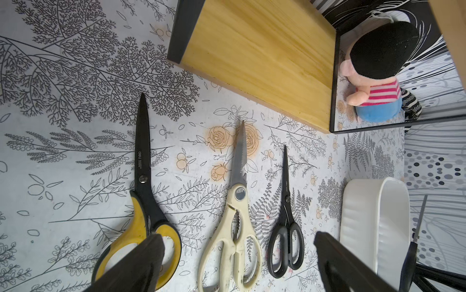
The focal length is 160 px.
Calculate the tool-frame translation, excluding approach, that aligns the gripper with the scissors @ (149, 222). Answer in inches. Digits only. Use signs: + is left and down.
(3.1, 1.5)
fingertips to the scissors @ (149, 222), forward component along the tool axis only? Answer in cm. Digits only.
4.3
